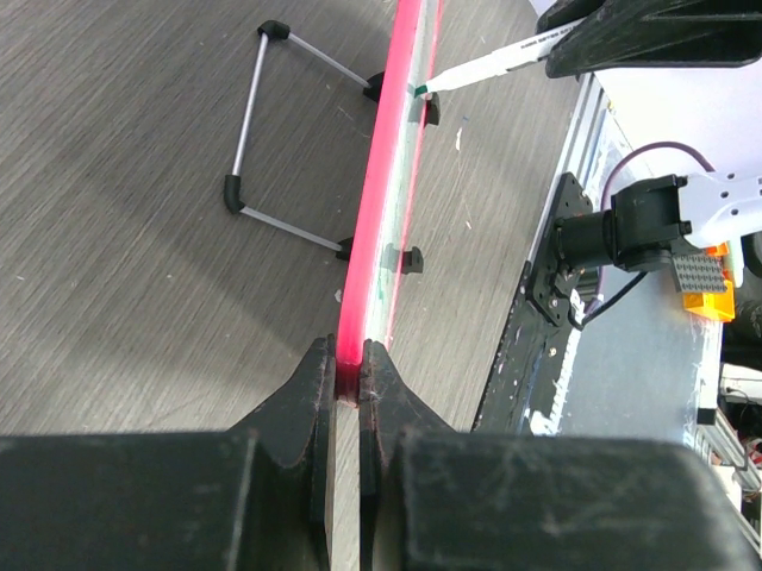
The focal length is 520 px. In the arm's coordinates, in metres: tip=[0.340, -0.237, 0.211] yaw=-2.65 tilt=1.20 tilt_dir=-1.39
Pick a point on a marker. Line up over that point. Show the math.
Marker: at (526, 52)
Spot straight below the gripper: (144, 375)
Offset right in the image ≈ 0.076 m
Offset up in the image ≈ 0.123 m
Image right, in the arm's axes = (cos(yaw), sin(yaw)) = (cos(-2.65), sin(-2.65)) = (-0.882, -0.472)
Image up, in the arm's axes = (-sin(yaw), cos(yaw)) = (0.472, -0.882)
Move = offset right × image right + offset up × image up = 0.076 × (-0.882, -0.472) + 0.123 × (0.472, -0.882) = (-0.009, -0.144) m
Target = tip + move = (0.340, -0.237) + (-0.009, -0.144) = (0.331, -0.381) m
Distance to move = √((-0.009)² + (-0.144)²) = 0.144 m
Lined up to begin with (within 0.02 m)? 0.144 ≥ 0.02, so no
